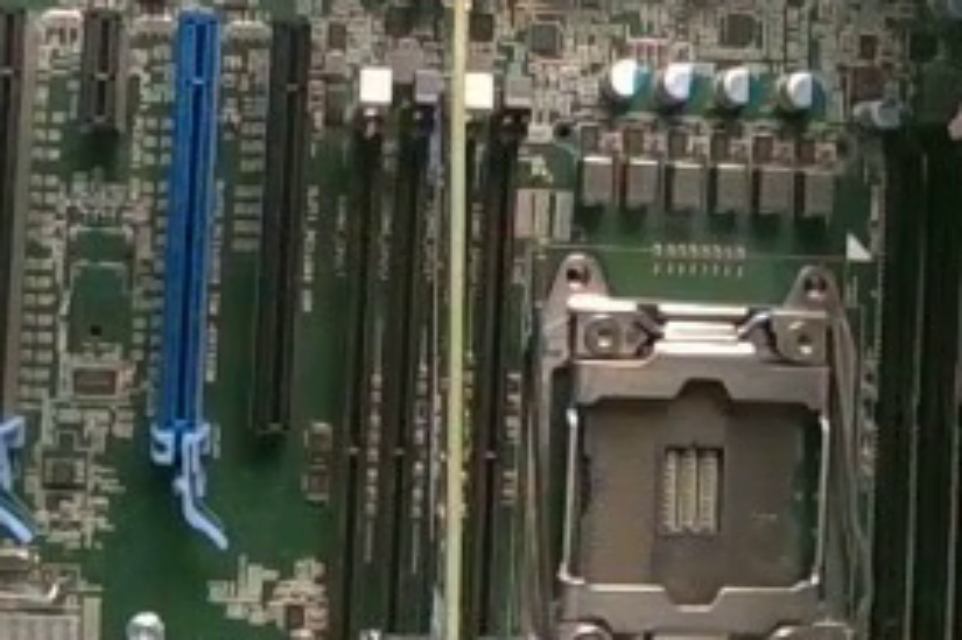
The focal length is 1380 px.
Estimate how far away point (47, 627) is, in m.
0.30
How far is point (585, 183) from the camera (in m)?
0.31
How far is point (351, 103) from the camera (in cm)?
31.3
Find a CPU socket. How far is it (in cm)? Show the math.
Location: (687, 470)
Edge pixels: (564, 482), (827, 482)
Size in pixels = 827 − 564 = 263 px
Real size ≈ 6.2 cm
Depth = focal length × real size / size in pixels = 1380 × 6.2 / 263 = 32.5 cm
